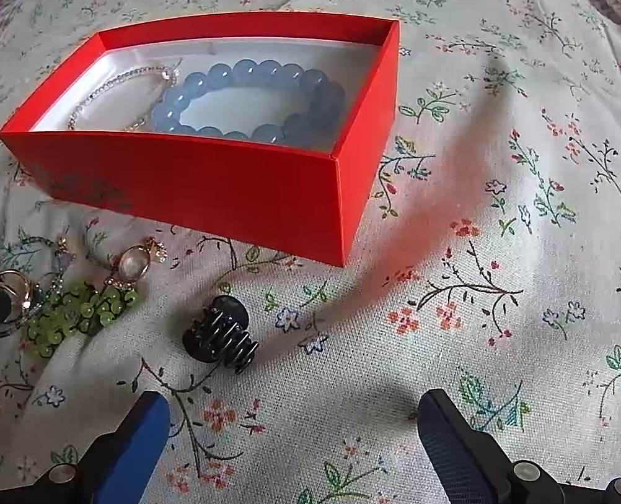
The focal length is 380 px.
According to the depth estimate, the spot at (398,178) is 169 millimeters from the camera.
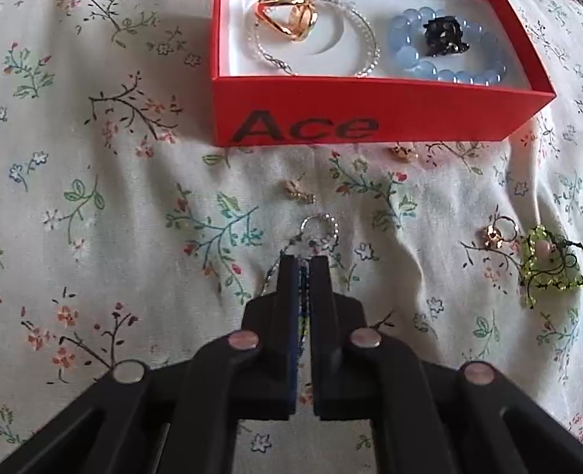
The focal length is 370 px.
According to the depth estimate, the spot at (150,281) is 154 millimeters from the camera.
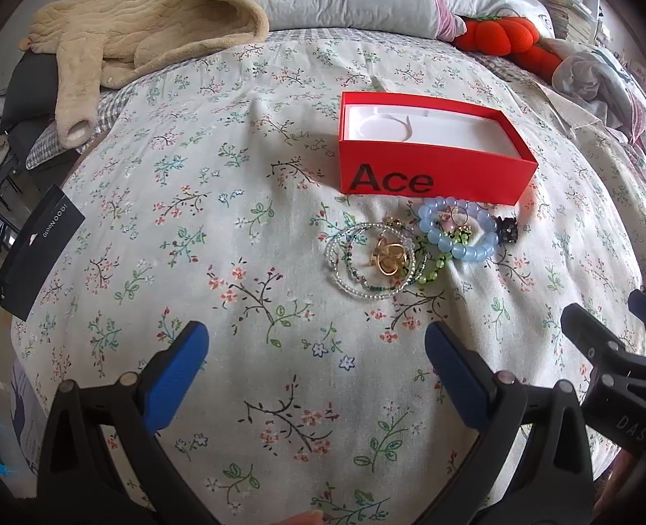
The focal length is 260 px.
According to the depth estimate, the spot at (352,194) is 215 millimeters from the camera.
